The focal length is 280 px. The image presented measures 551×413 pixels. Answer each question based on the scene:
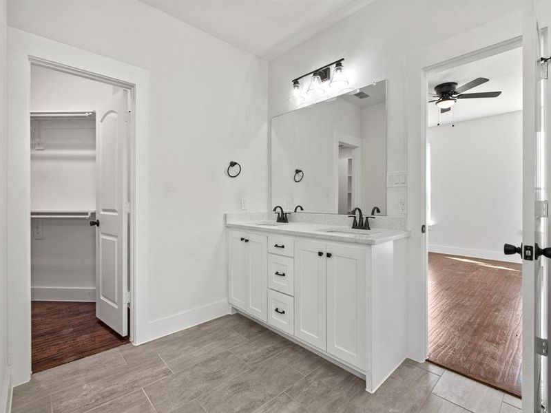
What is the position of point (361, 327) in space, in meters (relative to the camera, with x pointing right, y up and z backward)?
(0.52, -0.73, -1.71)

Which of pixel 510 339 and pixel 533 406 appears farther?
pixel 510 339

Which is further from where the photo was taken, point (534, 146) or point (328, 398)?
point (328, 398)

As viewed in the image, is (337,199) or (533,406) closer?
(533,406)

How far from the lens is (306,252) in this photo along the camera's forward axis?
205 centimetres

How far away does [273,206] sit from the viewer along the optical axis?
323 cm

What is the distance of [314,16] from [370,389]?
9.51 feet

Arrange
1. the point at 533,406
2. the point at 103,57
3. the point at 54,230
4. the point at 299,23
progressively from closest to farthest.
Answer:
the point at 533,406 → the point at 103,57 → the point at 299,23 → the point at 54,230

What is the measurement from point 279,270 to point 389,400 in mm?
1082

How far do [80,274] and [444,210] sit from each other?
6.57m

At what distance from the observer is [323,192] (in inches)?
108

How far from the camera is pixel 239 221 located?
2957 mm

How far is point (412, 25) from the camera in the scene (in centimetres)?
203

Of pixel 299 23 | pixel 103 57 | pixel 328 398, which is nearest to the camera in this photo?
pixel 328 398

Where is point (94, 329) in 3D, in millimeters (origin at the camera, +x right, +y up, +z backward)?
(-1619, -1102, -2570)

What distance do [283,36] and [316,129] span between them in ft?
3.20

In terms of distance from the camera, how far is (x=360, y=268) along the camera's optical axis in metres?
1.72

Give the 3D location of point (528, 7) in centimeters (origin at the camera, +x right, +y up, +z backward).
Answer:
(93, 73, -103)

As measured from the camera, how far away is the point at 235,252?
9.12ft

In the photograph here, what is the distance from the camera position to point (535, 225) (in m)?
1.08

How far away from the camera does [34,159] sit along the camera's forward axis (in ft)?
10.9

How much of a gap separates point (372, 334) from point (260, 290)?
1048 mm

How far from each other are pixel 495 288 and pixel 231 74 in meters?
4.20
